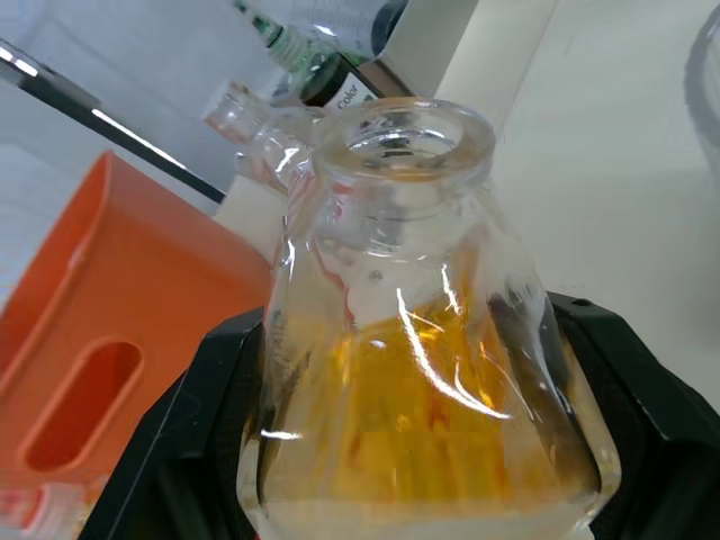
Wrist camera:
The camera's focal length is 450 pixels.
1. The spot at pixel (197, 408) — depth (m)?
0.064 m
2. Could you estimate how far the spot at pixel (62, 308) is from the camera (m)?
0.194 m
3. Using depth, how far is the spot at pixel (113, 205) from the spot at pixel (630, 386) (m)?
0.240 m
